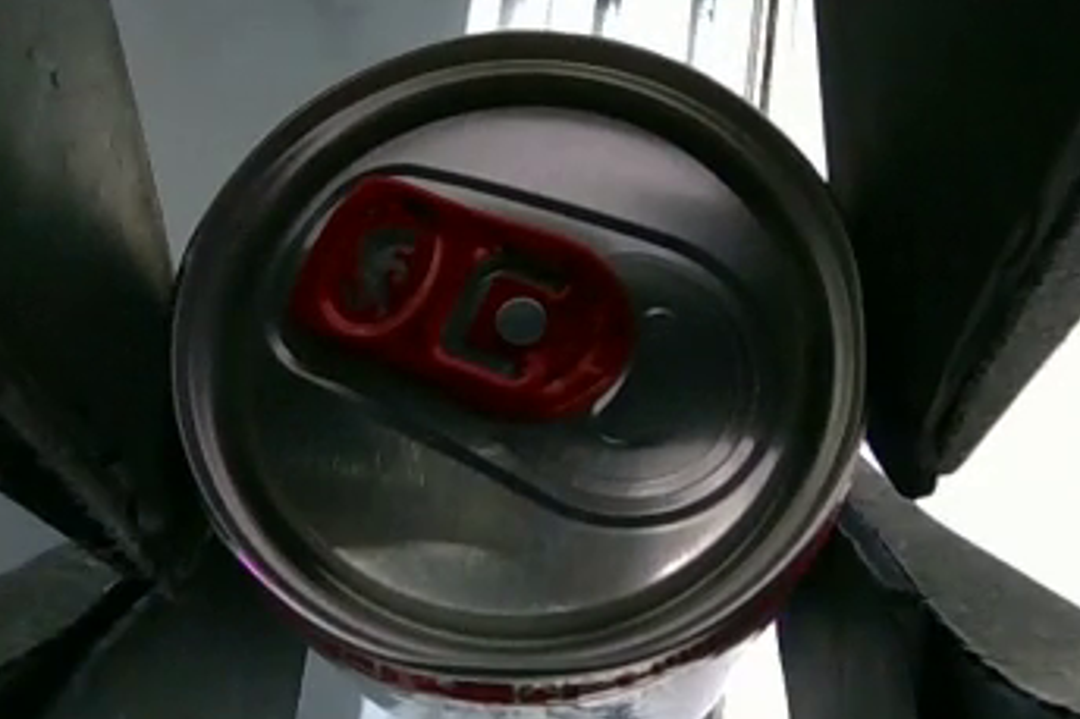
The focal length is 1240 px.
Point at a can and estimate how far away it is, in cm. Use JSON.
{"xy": [519, 315], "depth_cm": 9.3}
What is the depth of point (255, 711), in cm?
11.4
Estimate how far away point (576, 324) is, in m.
0.093
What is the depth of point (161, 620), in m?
0.091
